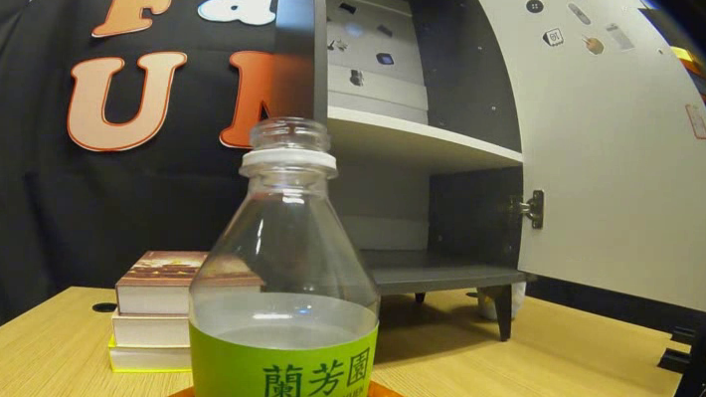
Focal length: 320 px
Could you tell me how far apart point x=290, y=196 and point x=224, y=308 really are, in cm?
4.6
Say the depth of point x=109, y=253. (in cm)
57.1
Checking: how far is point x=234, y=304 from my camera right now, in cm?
8.0
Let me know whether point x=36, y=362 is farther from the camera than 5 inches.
yes
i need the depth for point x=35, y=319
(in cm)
28.3
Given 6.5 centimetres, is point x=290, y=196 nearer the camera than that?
no
